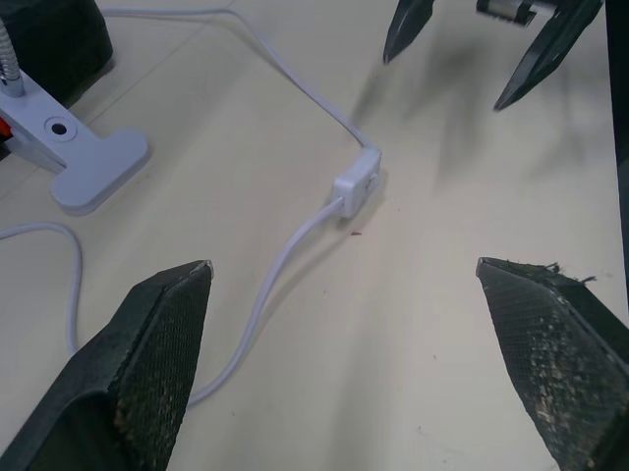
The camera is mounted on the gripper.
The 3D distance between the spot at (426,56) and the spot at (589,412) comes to 36.0 centimeters.
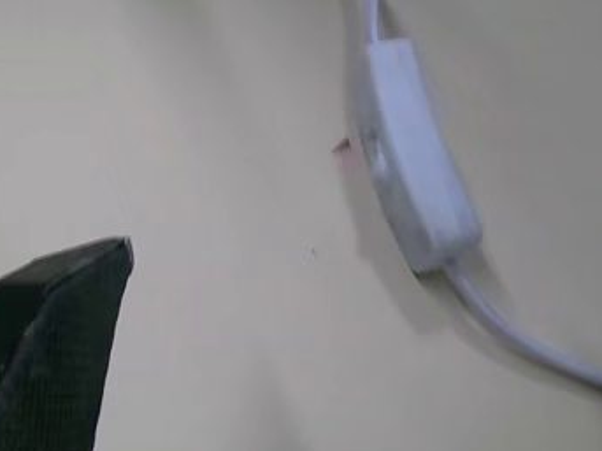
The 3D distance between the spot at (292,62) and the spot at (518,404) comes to 13.2 centimeters.
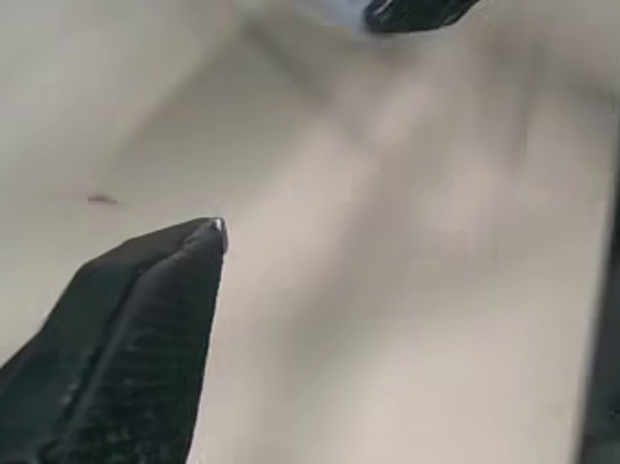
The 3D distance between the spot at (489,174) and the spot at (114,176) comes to 14.9 centimeters.
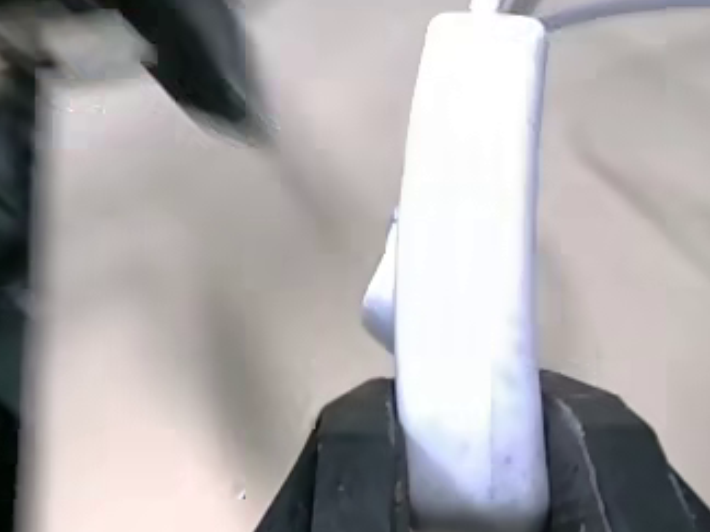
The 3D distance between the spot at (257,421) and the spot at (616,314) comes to 10.2 centimeters.
